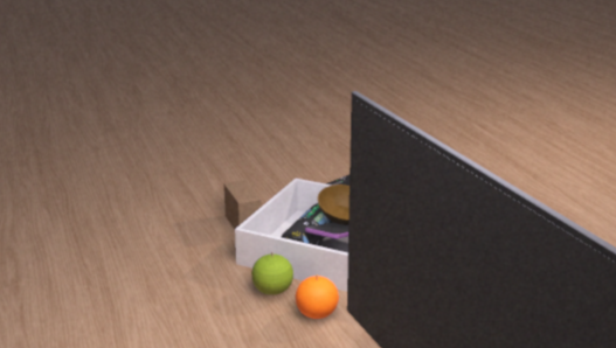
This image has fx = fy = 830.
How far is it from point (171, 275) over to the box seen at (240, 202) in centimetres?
21
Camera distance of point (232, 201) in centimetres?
171
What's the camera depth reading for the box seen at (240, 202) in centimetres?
167
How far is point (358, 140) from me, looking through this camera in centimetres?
117
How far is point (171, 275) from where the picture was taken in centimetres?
156
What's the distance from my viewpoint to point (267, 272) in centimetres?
146
